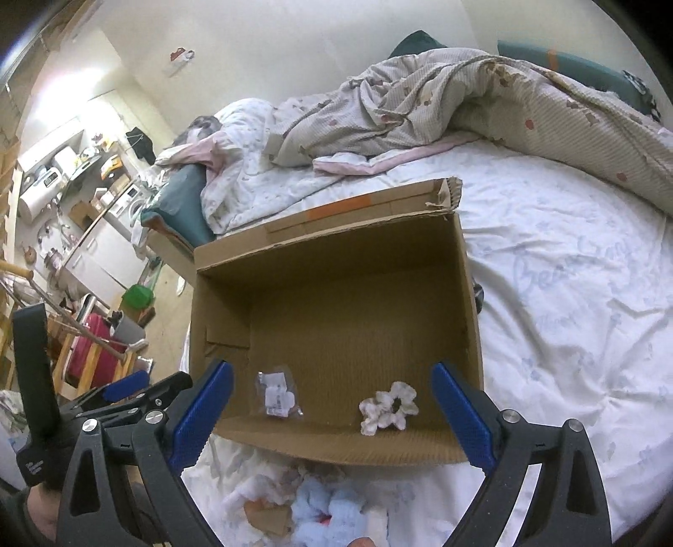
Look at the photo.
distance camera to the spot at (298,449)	192 mm
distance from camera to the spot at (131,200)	2118 mm
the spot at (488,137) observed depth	466 mm
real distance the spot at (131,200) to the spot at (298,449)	3200 mm
